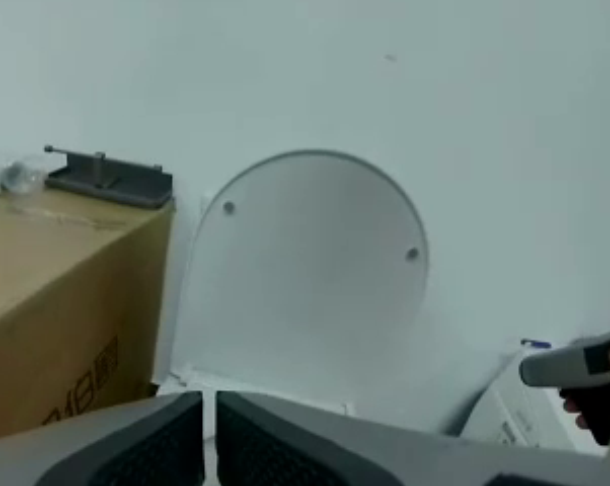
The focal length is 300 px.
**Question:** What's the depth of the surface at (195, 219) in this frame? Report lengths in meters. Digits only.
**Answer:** 0.648

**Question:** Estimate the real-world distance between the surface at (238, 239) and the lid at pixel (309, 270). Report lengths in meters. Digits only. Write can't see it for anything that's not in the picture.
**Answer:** 0.112

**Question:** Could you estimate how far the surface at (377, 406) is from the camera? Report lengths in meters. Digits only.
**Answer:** 0.851

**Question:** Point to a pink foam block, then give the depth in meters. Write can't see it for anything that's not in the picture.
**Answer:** can't see it

